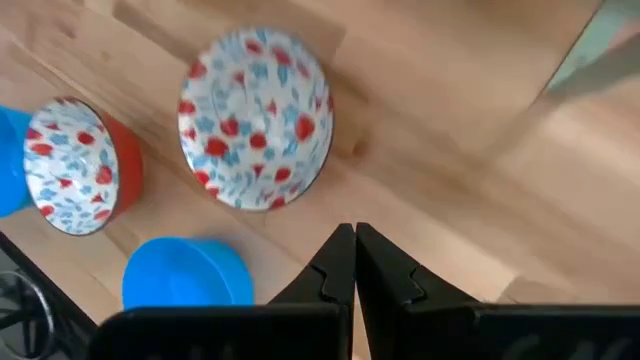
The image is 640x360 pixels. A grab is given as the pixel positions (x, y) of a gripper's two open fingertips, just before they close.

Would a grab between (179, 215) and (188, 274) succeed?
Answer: Yes

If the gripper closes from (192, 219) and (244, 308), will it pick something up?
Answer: Yes

